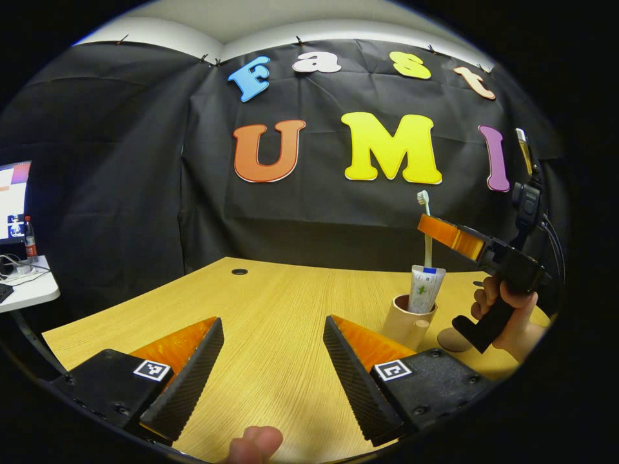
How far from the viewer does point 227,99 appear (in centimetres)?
70.1

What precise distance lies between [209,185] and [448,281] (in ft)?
3.172

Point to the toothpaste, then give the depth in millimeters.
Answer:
(425, 289), 249 millimeters

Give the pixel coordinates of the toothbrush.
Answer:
(429,252)

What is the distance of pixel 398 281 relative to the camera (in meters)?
0.604

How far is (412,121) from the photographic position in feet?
1.974

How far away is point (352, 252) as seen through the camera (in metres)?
0.707

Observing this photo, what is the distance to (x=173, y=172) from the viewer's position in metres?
0.649

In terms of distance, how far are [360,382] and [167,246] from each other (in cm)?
82.0

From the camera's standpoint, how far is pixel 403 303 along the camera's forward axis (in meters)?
0.307

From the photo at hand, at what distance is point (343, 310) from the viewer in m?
0.430

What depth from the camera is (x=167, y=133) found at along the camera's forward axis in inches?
22.95

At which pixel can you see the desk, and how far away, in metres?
[267, 303], 0.434 metres

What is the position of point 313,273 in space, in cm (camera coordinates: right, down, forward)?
(1.4, 15.2, 65.3)

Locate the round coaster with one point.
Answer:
(451, 339)

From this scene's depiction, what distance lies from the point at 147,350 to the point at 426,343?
1.349 ft

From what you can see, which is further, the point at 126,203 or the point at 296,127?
the point at 296,127

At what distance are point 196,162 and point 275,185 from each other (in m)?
0.347

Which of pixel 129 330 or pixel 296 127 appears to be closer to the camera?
pixel 129 330

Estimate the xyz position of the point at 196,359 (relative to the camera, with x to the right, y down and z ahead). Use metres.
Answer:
(-0.056, 0.076, 0.075)

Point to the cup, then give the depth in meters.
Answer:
(408, 326), 0.250 meters
